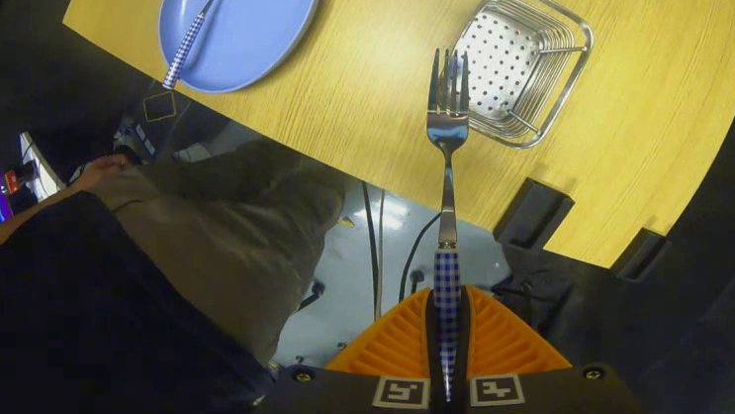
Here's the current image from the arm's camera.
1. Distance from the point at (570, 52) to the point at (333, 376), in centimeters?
31.6 cm or so.
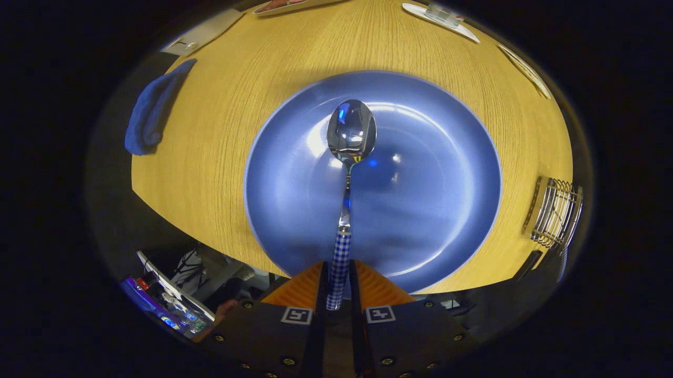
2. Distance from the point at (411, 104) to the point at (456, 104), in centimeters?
3.9 cm or so.
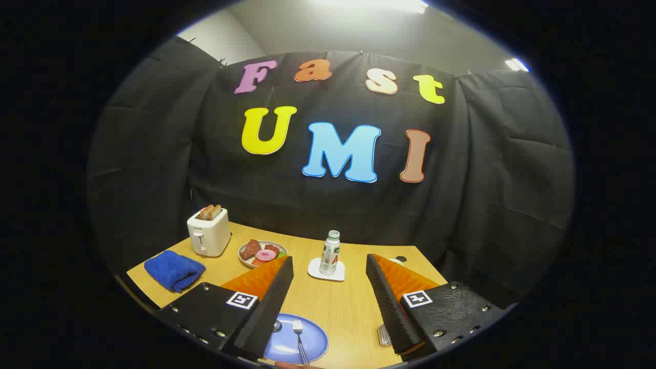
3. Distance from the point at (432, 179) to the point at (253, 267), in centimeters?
89.0 cm or so.
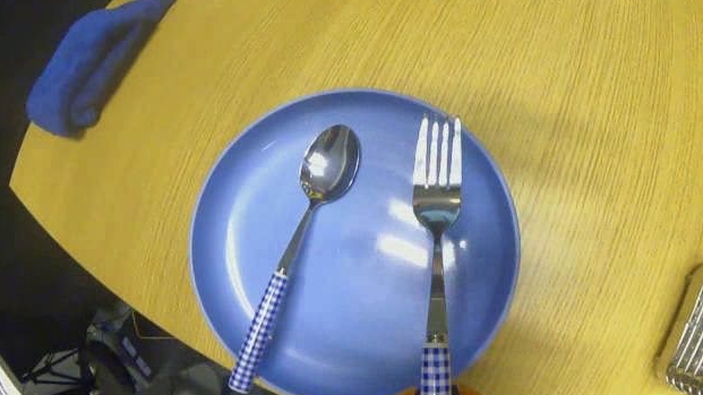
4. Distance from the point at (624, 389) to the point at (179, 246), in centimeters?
35.1 cm or so.
